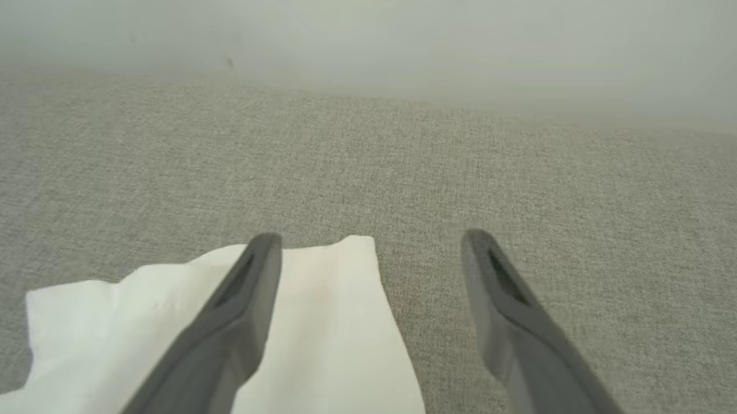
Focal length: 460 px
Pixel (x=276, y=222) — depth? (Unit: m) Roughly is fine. Roughly 0.18 metres.
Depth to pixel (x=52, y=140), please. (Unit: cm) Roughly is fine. Roughly 22 centimetres.
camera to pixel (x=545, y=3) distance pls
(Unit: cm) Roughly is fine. Roughly 34 centimetres.
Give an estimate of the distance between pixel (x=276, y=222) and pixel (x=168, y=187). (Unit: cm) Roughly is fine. Roughly 5 centimetres.
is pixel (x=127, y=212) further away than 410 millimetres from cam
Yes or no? No.
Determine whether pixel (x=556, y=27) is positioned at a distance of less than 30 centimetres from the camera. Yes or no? No.
